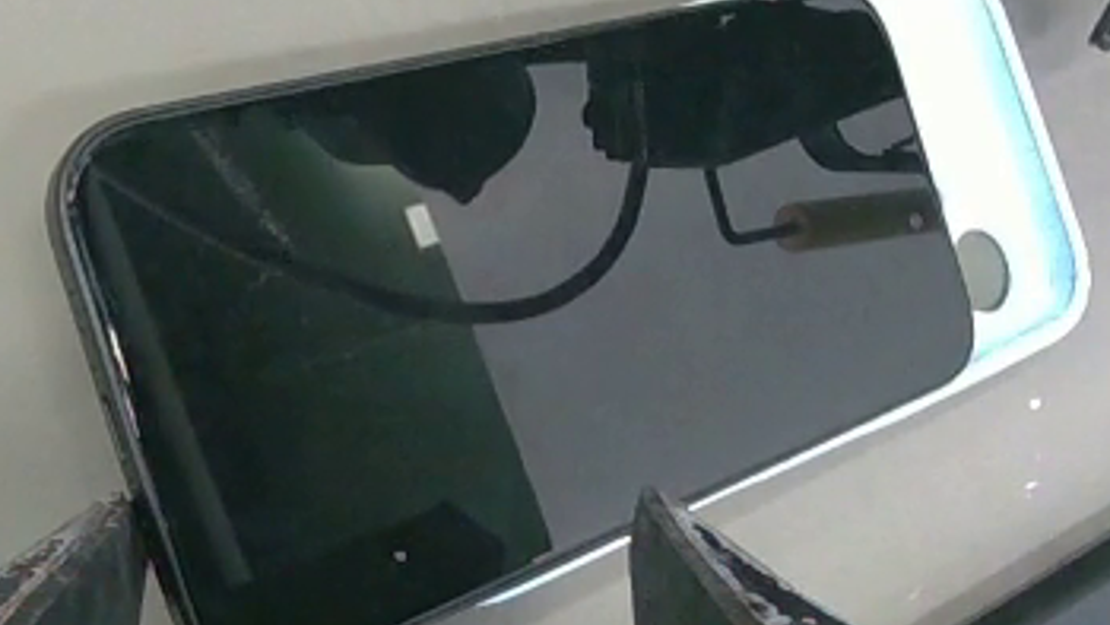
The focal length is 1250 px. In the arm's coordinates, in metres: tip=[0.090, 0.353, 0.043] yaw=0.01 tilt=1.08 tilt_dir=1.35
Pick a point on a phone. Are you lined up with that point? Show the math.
Phone: at (426, 309)
Going straight down, the gripper lands at: (327, 531)
Gap right in the image ≈ 0.012 m
Gap up in the image ≈ 0.032 m
Image right, in the arm's axes = (cos(yaw), sin(yaw)) = (cos(0.01), sin(0.01)) = (1.000, 0.010)
Image up, in the arm's axes = (-sin(yaw), cos(yaw)) = (-0.010, 1.000)
Move = gap right · image right + gap up · image up = 0.012 · (1.000, 0.010) + 0.032 · (-0.010, 1.000) = (0.012, 0.032) m
New position = tip + move = (0.090, 0.353) + (0.012, 0.032) = (0.102, 0.385) m
Length of the move = √(0.012² + 0.032²) = 0.034 m
Lined up (within 0.02 m)? 0.034 ≥ 0.02, so no
